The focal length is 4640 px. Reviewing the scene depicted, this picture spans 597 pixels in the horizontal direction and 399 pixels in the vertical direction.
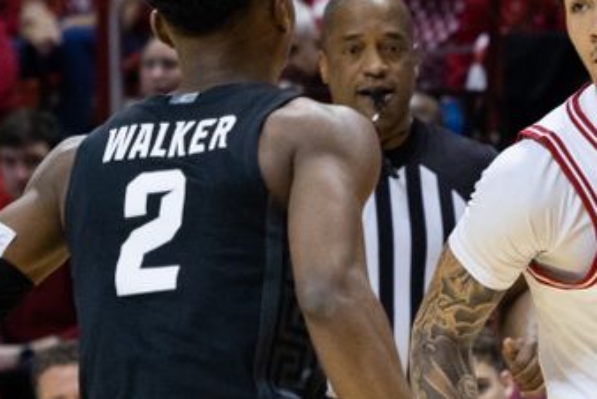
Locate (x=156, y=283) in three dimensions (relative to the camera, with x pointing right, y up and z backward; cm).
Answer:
(-28, -16, -912)

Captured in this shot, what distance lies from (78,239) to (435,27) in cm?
1310

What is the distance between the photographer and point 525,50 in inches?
832

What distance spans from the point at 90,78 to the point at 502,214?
15.0 m

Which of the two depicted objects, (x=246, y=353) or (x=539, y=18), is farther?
(x=539, y=18)

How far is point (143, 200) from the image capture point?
9244 millimetres

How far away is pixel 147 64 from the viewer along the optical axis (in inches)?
849

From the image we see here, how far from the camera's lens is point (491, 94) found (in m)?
21.1

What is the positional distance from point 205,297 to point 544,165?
5.58 feet

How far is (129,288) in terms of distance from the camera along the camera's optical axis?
9.18 m

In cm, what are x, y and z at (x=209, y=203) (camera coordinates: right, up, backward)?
(-18, -1, -913)

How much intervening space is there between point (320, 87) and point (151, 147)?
33.7 ft

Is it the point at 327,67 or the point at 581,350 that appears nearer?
the point at 581,350

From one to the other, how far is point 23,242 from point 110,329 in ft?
1.91

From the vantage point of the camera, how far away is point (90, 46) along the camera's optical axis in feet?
83.0

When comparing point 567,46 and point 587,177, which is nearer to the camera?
point 587,177

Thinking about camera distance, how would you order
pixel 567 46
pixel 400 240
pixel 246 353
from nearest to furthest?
pixel 246 353 → pixel 400 240 → pixel 567 46

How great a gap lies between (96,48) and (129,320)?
15.3m

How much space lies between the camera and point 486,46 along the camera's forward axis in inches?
838

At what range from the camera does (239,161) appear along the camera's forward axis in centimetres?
912

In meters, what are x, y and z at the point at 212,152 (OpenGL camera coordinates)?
(-0.17, 0.09, -9.18)

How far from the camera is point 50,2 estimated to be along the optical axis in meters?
26.8

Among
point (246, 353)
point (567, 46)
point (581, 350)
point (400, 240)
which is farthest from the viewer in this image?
point (567, 46)
